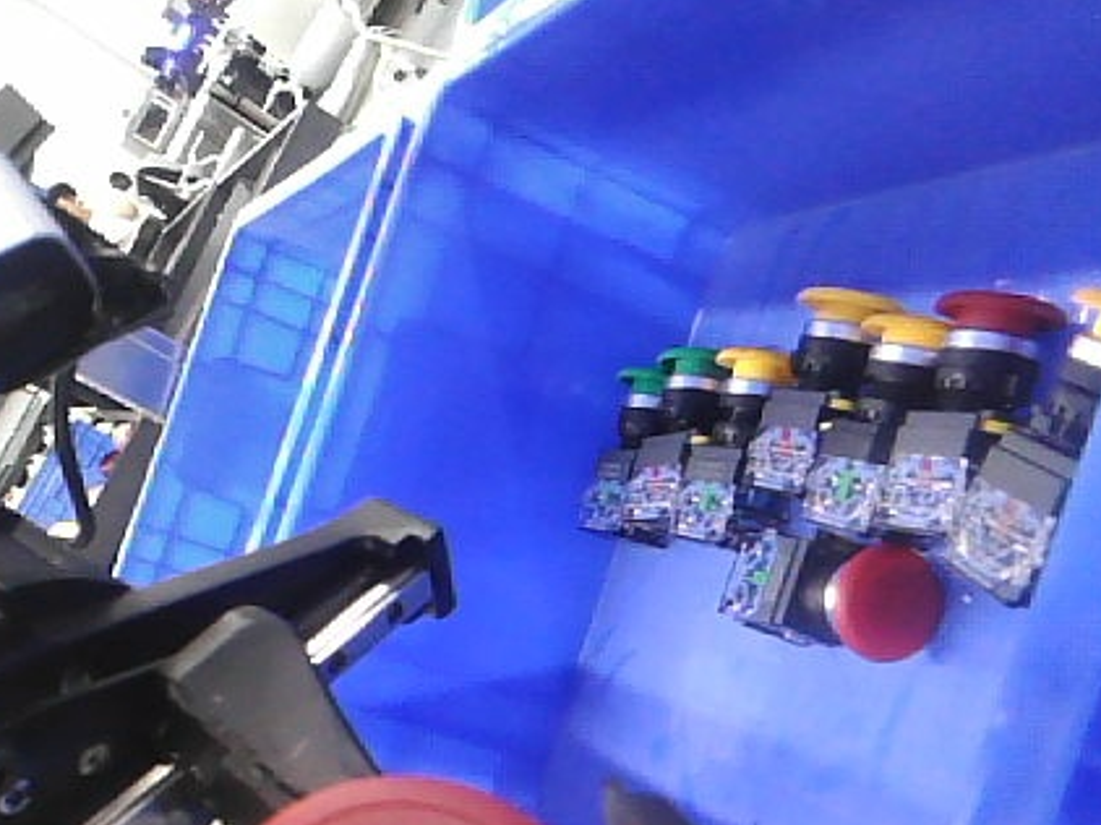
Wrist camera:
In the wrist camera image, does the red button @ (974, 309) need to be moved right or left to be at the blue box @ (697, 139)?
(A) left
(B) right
A
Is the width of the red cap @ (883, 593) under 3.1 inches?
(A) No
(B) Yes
B
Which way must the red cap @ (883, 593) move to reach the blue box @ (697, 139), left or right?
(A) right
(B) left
B
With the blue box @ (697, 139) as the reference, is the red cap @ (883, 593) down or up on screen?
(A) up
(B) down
B
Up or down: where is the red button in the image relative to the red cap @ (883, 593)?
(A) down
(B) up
B
